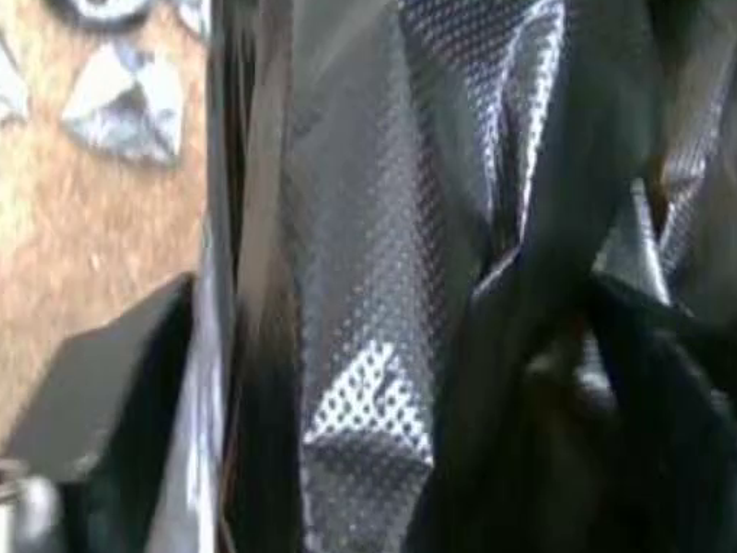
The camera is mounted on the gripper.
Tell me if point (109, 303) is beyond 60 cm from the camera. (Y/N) N
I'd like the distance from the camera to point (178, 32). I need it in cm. 39
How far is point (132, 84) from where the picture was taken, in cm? 37
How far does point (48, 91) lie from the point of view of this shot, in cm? 35
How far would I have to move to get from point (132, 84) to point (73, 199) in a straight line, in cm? 6
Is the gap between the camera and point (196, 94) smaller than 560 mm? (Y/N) Y
